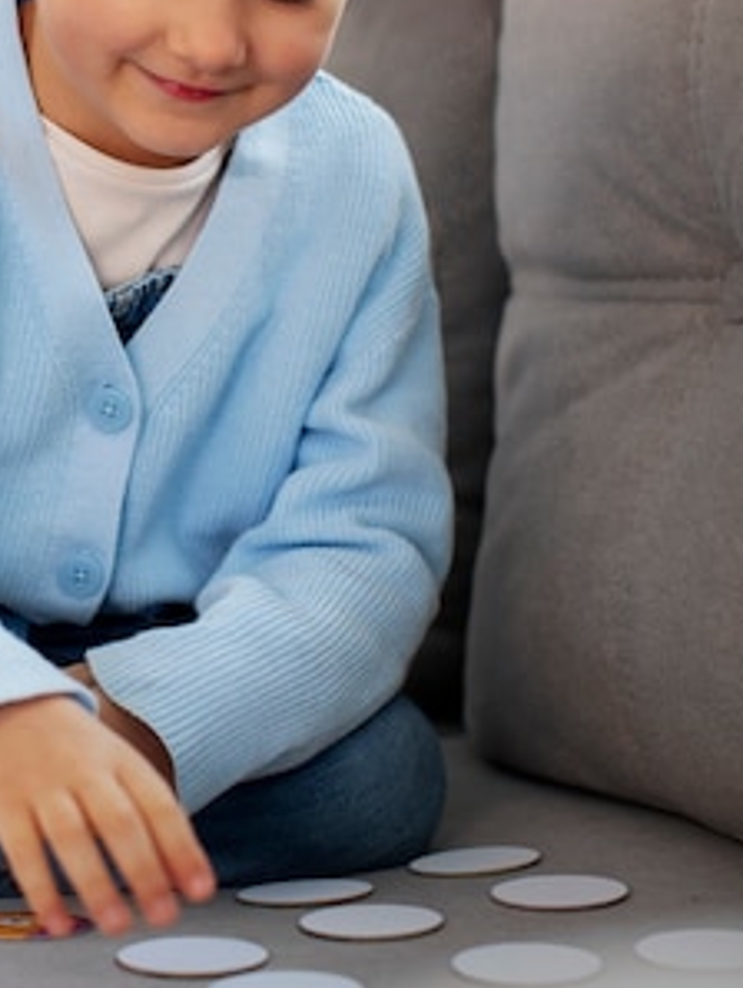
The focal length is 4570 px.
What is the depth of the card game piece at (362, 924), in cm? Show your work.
Edge pixels: (299, 921), (444, 921)
True size: about 5.4 cm
Apparent size = 444 - 299 = 145 px
Depth = focal length * true size / apparent size = 4570 * 5.4 / 145 = 170.2 cm
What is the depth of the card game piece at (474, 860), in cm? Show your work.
Edge pixels: (411, 864), (541, 860)
True size: about 5.1 cm
Apparent size = sqrt((541 - 411)^2 + (864 - 860)^2) = 130 px
Depth = focal length * true size / apparent size = 4570 * 5.1 / 130 = 179.3 cm
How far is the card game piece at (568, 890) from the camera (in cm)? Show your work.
Edge pixels: (490, 891), (629, 895)
True size: about 5.2 cm
Apparent size = sqrt((629 - 490)^2 + (895 - 891)^2) = 139 px
Depth = focal length * true size / apparent size = 4570 * 5.2 / 139 = 171.0 cm
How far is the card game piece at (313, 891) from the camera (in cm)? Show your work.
Edge pixels: (236, 899), (373, 889)
True size: about 5.3 cm
Apparent size = sqrt((373 - 236)^2 + (899 - 889)^2) = 137 px
Depth = focal length * true size / apparent size = 4570 * 5.3 / 137 = 176.8 cm
